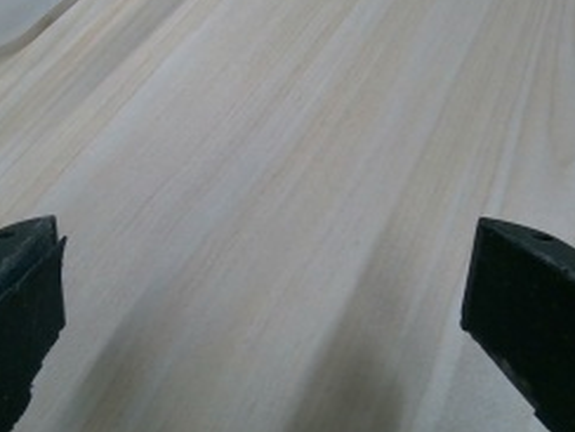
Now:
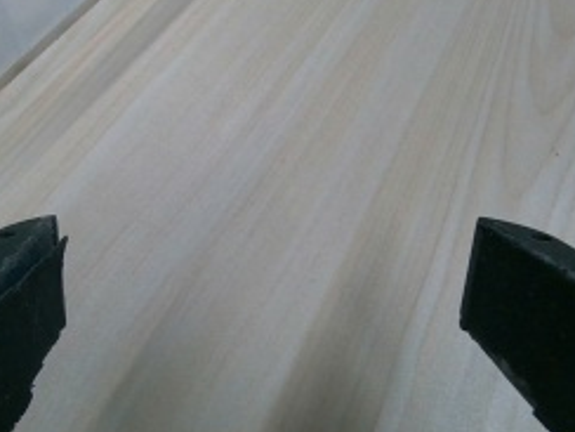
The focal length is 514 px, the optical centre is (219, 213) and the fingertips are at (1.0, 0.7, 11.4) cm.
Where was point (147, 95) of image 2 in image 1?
[180, 54]
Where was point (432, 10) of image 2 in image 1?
out of view
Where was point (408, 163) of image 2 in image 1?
[451, 127]
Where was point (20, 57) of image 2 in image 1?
[49, 10]
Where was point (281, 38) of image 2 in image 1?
out of view
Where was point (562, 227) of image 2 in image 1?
out of view
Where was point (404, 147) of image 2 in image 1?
[447, 111]
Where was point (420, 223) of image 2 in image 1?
[465, 188]
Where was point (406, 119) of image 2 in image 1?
[449, 82]
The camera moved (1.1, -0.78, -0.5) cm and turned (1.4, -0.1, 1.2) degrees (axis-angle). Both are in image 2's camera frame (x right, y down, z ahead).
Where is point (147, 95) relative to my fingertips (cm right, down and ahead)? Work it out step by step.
In image 1: (180, 54)
Lens distortion: small
Corrected for the turn = (180, 54) rotated by (-1.4, 0.1, -1.2) degrees = (178, 69)
Parallax in x = 178 - 147 = 31 px
Pixels from centre = 178 - 219 = -41 px
Depth = (focal length * move right - pixels from centre * move ahead) / parallax = (514 * 1.1 - (-41) * (-0.5)) / 31 = (565.4 - 20.5) / 31 = 544.9 / 31 = 17.6 cm
Right of the camera = (x - centre x) * depth / focal length = (147 - 219) * 17.6 / 514 = -2.5 cm
Down from the camera = (y - centre y) * depth / focal length = (95 - 213) * 17.6 / 514 = -4.0 cm
From the fingertips = (right, down, depth) - fingertips = (-2.5, -4.0, 17.6) - (1.0, 0.7, 11.4) = (-3.5, -4.7, 6.2) cm
Would closing now pinch that exact spot? no
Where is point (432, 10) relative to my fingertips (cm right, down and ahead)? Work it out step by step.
In image 1: out of view, so can't triangulate
Depth: about 19.6 cm
Right of the camera = (x - centre x) * depth / focal length = (432 - 219) * 19.6 / 514 = 8.1 cm
Down from the camera = (y - centre y) * depth / focal length = (10 - 213) * 19.6 / 514 = -7.7 cm
From the fingertips = (right, down, depth) - fingertips = (8.1, -7.7, 19.6) - (1.0, 0.7, 11.4) = (7.1, -8.4, 8.2) cm
Would closing now pinch that exact spot? no
